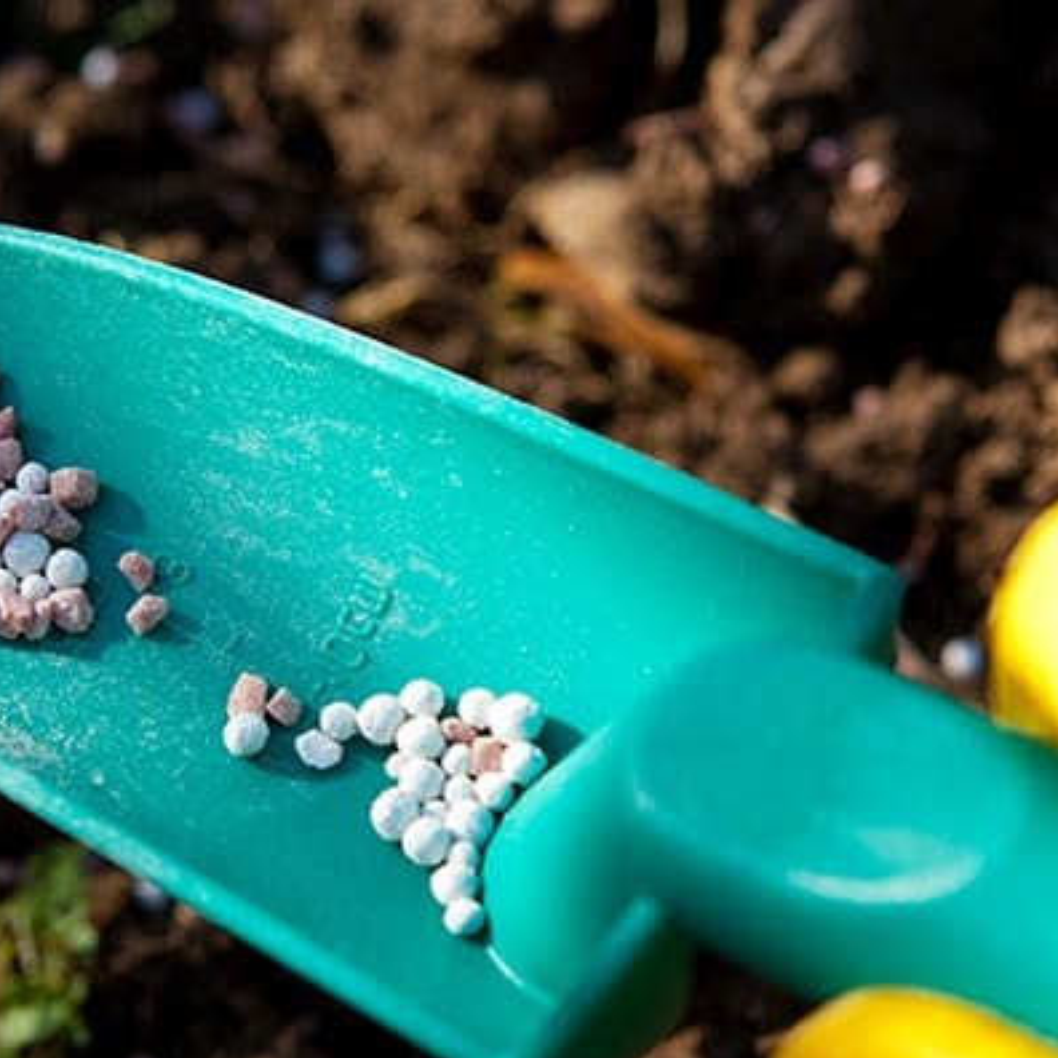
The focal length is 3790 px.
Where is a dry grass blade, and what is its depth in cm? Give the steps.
Position in the image: (621, 316)
Endpoints: (500, 257), (728, 370)
Apparent size = √((728 - 500)² + (370 - 257)²) = 254 px
Actual size ≈ 3.8 cm
Depth = focal length × actual size / apparent size = 3790 × 3.8 / 254 = 56.7 cm
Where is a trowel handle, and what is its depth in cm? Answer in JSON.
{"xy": [909, 858], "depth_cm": 40.1}
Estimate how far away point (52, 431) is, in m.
0.480
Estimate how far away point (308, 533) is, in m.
0.468
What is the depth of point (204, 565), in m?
0.470
